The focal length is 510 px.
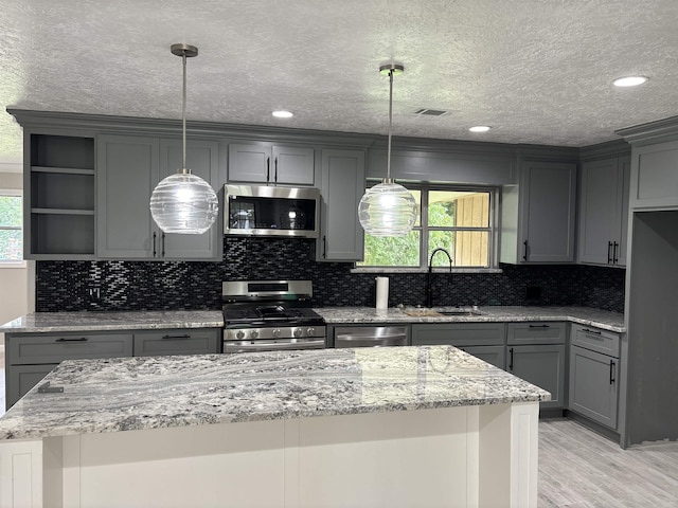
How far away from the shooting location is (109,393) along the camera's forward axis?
195 centimetres

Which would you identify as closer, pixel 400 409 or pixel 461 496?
pixel 400 409

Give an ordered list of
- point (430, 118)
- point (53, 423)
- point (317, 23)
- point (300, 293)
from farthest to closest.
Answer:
point (300, 293), point (430, 118), point (317, 23), point (53, 423)

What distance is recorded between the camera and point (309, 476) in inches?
83.8

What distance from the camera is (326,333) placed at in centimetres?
394

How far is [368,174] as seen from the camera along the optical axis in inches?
173

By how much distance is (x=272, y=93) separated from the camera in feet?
10.0

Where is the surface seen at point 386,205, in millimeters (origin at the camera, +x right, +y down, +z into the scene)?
(215, -220, 2336)

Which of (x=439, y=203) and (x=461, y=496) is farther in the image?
(x=439, y=203)

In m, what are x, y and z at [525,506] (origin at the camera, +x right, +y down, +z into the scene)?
(0.76, 1.02, 2.07)

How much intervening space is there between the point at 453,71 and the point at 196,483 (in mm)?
2237

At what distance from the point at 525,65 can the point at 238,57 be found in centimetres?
139

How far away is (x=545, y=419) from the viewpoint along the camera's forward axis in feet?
14.4

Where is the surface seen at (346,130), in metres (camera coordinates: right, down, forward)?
(0.06, -0.99, 4.10)

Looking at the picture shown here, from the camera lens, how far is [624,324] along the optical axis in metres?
3.91

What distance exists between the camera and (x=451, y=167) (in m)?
4.53

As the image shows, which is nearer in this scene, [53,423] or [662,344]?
[53,423]

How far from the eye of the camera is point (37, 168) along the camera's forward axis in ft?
12.4

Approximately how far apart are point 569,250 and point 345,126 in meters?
2.45

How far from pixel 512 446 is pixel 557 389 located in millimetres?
2659

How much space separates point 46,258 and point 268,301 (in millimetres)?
1706

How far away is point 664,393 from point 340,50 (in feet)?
11.8

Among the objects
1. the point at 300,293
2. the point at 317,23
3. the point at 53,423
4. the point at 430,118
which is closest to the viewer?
the point at 53,423
